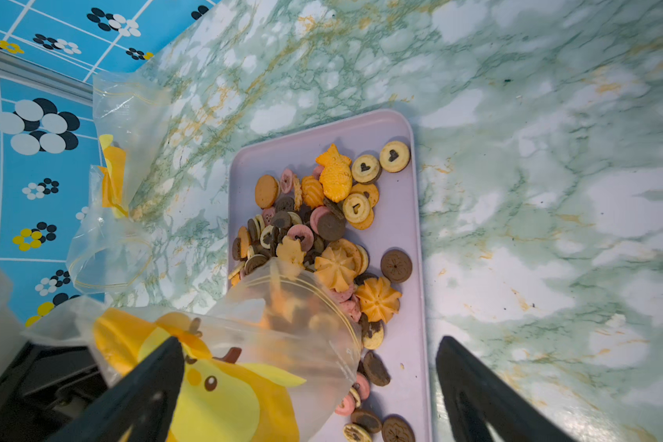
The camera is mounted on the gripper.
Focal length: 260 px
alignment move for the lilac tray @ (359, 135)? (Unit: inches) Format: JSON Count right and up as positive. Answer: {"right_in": 2.5, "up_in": 0.8}
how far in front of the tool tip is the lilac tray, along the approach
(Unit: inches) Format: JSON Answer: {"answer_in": 9.3}
